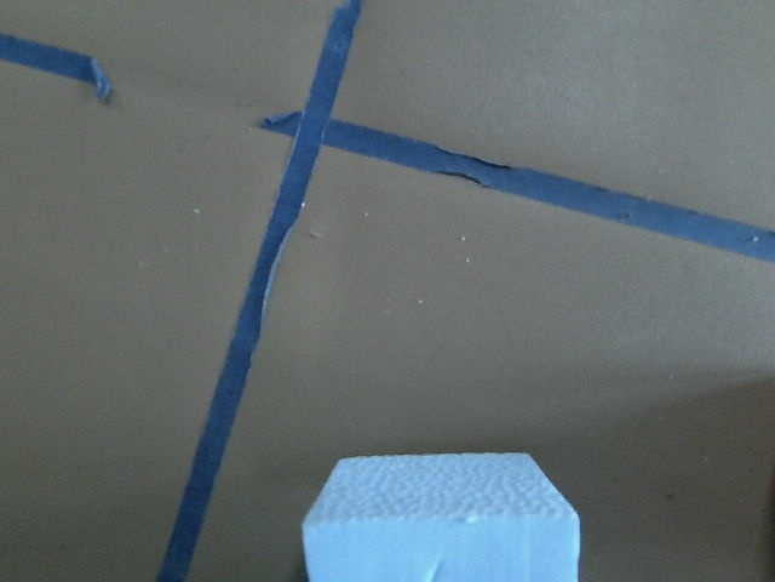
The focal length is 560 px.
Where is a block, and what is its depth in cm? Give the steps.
Pixel: (469, 515)
Edges: (306, 517), (577, 517)
Size in pixels = 577 - 306 = 271 px
Physical size ≈ 6.3 cm
Depth = focal length × physical size / size in pixels = 560 × 6.3 / 271 = 13.0 cm
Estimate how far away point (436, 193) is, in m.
0.195
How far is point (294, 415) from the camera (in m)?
0.194
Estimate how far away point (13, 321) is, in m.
0.207
